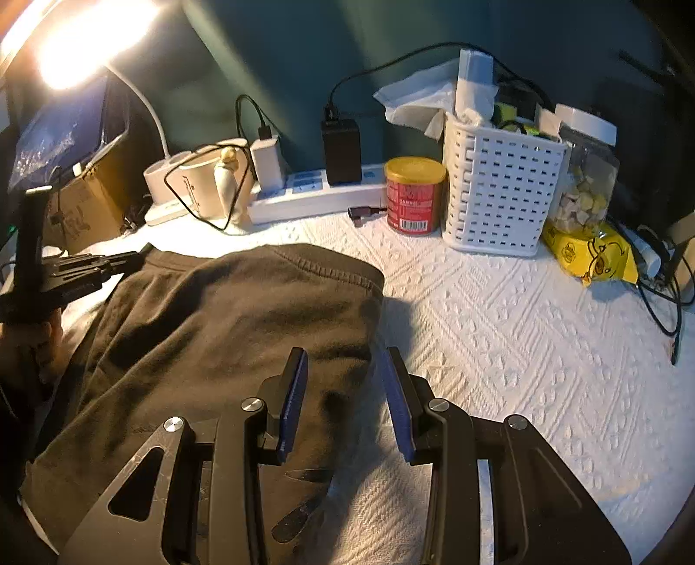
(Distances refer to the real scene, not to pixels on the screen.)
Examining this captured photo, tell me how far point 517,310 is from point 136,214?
49.3 centimetres

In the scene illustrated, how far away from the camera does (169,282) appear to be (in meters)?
0.193

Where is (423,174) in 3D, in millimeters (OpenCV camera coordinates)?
(68, -96, 213)

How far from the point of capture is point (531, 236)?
7.70 inches

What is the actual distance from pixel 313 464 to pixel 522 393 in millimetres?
129

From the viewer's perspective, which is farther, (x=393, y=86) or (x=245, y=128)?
(x=245, y=128)

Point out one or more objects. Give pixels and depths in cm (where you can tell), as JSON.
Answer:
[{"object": "white perforated plastic basket", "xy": [500, 196], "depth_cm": 17.9}, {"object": "gold lid", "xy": [415, 170], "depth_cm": 21.8}, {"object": "white power strip", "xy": [313, 196], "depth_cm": 27.0}, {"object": "dark olive-brown garment", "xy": [226, 330], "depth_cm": 15.9}, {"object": "yellow packet", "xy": [595, 252]}]

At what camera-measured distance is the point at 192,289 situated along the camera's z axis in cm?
18.0

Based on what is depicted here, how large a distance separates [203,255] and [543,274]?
33.6cm

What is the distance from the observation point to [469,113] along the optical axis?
0.166m

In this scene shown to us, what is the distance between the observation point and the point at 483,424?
69mm

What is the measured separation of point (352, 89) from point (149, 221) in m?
0.334

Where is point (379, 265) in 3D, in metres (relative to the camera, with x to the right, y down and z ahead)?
(0.029, -0.016, 0.224)

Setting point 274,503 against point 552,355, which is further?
point 552,355

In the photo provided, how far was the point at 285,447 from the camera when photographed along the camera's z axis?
0.066 m

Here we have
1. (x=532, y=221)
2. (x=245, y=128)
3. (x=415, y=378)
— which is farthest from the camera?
(x=245, y=128)

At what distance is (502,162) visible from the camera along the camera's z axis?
158mm

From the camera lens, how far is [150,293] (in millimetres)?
184
